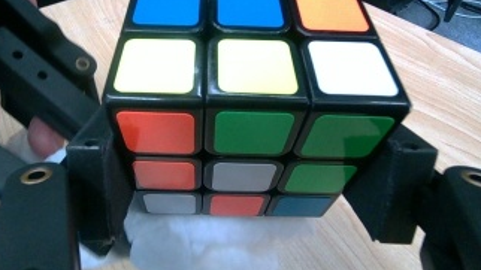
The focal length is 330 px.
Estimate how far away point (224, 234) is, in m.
0.097
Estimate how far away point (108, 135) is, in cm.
6.3
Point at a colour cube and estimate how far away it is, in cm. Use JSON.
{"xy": [256, 99], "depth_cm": 5.3}
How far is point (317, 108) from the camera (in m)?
0.053
